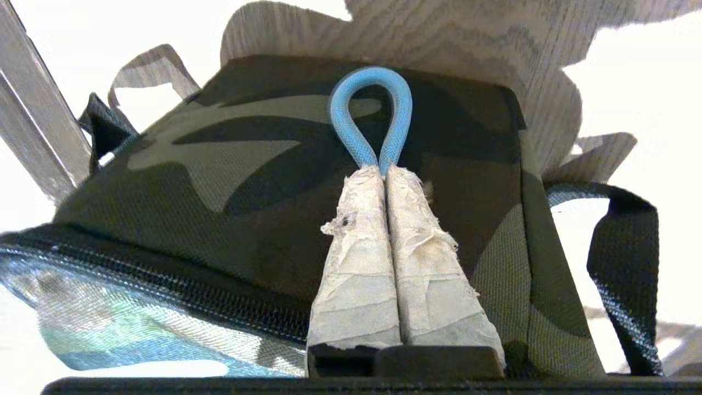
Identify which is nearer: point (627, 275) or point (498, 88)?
point (627, 275)

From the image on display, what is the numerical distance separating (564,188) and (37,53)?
1.301 ft

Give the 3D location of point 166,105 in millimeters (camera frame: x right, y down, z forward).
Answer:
(-151, -77, 283)

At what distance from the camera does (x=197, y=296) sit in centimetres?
10.2

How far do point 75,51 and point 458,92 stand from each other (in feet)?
0.940

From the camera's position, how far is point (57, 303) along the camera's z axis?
122 millimetres

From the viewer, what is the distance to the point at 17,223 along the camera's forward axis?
286mm

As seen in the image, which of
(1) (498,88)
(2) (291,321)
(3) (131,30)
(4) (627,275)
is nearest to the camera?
(2) (291,321)

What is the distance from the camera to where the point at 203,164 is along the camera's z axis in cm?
13.4

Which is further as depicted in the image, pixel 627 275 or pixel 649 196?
pixel 649 196

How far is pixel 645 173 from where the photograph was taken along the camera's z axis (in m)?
0.223

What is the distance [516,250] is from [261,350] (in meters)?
0.090

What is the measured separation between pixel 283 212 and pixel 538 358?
0.299 ft

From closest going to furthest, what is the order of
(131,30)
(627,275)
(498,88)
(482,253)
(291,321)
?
1. (291,321)
2. (482,253)
3. (627,275)
4. (498,88)
5. (131,30)

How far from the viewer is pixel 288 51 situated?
0.232m

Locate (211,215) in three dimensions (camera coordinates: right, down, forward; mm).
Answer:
(-48, 5, 118)

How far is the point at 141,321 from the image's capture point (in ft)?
0.373

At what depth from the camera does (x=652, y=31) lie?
0.177 m

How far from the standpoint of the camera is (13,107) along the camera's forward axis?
0.852 ft

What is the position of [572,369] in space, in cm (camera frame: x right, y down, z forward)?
(6.5, 5.0, 10.3)

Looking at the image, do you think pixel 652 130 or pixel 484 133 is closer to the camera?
pixel 484 133

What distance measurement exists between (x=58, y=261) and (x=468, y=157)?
155 millimetres

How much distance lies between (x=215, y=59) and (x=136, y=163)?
0.141 meters
